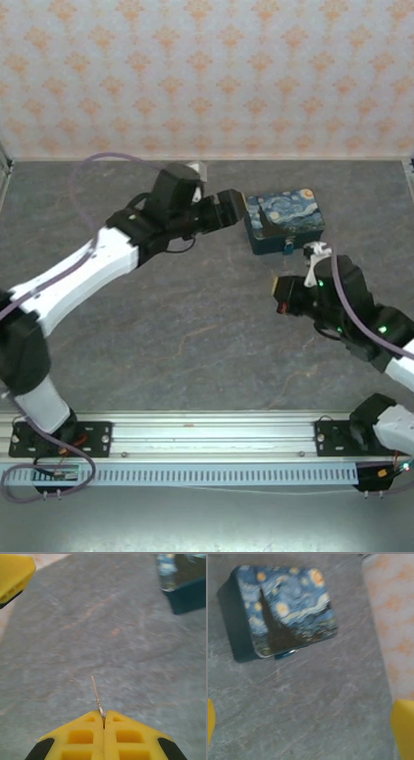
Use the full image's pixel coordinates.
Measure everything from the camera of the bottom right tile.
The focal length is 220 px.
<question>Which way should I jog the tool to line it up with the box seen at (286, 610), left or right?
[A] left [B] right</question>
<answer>A</answer>
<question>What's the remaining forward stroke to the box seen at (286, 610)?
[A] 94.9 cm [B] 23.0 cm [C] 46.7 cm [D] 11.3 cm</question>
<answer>B</answer>
